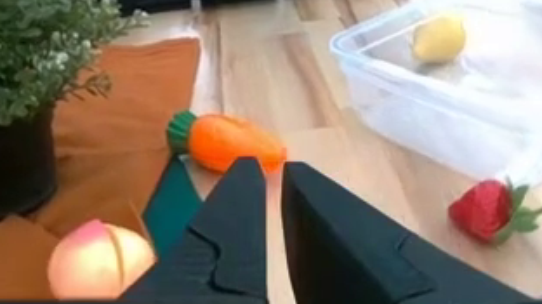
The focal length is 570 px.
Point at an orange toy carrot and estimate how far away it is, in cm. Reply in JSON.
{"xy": [219, 138], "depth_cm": 38.9}
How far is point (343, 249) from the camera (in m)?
0.071
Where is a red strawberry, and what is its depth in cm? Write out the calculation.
Pixel: (490, 214)
Endpoints: (495, 243), (508, 183)
Size in the image = √((508 - 495)² + (243 - 183)²) = 61 px
True size ≈ 3.3 cm
Distance = focal length · true size / size in the image = 570 · 3.3 / 61 = 30.8 cm
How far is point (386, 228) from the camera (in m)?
0.077
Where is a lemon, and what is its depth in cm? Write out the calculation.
Pixel: (440, 33)
Endpoints: (438, 16), (438, 63)
Size in the image = 63 - 16 = 47 px
True size ≈ 4.1 cm
Distance = focal length · true size / size in the image = 570 · 4.1 / 47 = 49.7 cm
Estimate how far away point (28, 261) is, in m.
0.322
